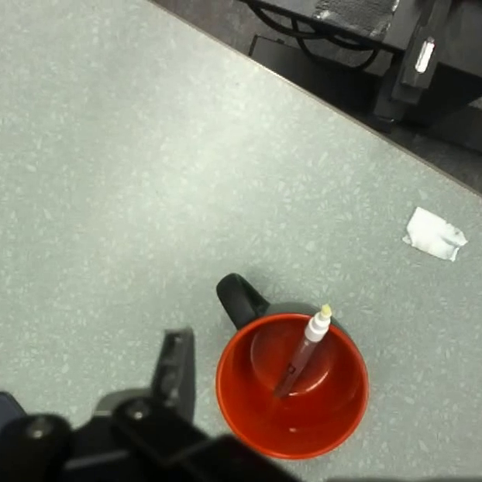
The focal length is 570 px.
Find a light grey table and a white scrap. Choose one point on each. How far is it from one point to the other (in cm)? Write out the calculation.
Light grey table: at (44, 194), depth ≈ 42.9 cm
White scrap: at (435, 234), depth ≈ 38.9 cm
Difference in the image plane ≈ 28.3 cm
Depth difference = 42.9 - 38.9 = 4.0 cm
Distance = √(difference in the image plane² + depth difference²) = √(28.3² + 4.0²) = 28.6 cm
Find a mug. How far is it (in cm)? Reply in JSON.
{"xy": [294, 434], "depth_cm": 36.5}
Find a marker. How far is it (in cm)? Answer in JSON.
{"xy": [307, 347], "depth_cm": 33.0}
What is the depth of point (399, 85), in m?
0.352
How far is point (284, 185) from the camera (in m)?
0.404
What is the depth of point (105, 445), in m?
0.112
